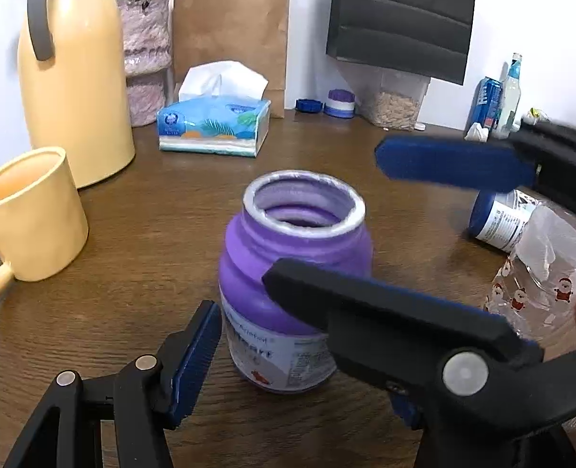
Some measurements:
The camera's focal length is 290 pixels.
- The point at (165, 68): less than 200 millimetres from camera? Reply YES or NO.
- NO
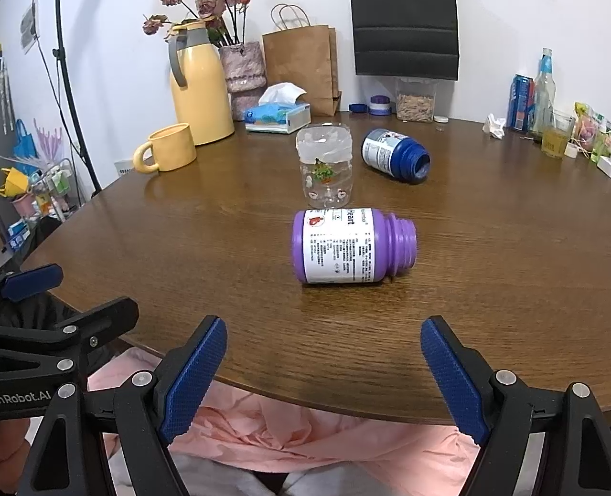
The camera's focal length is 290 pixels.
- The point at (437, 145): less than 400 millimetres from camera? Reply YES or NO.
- NO
